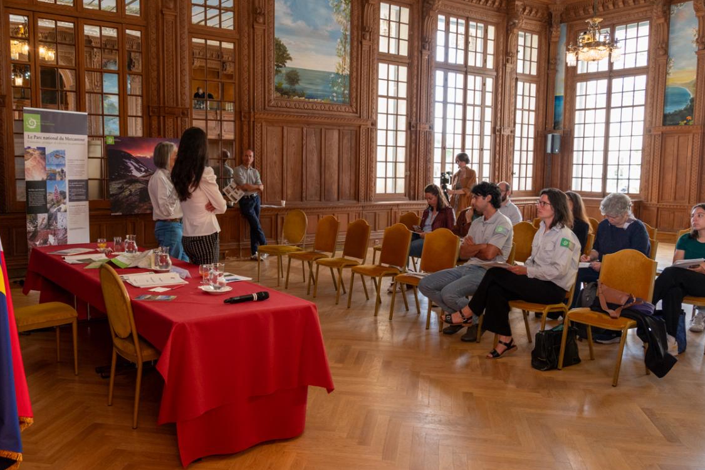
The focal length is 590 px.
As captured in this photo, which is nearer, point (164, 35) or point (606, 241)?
point (606, 241)

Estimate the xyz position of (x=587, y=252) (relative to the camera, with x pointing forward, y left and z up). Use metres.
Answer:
(6.64, -2.57, -0.20)

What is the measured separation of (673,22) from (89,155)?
11976 millimetres

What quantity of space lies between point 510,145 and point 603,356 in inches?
368

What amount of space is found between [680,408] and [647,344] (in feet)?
1.98

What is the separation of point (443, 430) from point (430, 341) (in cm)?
187

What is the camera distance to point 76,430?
3.51 m

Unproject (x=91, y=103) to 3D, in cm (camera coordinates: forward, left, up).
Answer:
(835, 377, 190)

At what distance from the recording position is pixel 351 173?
1138 centimetres

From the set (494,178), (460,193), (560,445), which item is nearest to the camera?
(560,445)

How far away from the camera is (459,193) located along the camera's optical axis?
10.9m

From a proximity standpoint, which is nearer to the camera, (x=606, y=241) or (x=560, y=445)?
(x=560, y=445)

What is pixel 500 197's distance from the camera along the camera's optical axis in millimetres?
5665

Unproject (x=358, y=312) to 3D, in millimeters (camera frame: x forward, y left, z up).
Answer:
(6537, -64, -852)

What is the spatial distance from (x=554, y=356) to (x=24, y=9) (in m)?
7.79

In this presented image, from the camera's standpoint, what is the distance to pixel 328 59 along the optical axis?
425 inches

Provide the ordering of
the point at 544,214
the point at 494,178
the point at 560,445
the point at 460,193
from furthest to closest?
the point at 494,178 > the point at 460,193 > the point at 544,214 > the point at 560,445

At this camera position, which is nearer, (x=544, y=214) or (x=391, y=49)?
(x=544, y=214)

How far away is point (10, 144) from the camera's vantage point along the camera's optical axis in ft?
25.5

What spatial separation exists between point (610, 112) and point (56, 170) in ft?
39.1

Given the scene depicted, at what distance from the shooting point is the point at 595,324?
14.9ft

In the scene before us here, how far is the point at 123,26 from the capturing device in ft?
27.9

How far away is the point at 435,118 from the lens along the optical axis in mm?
12643
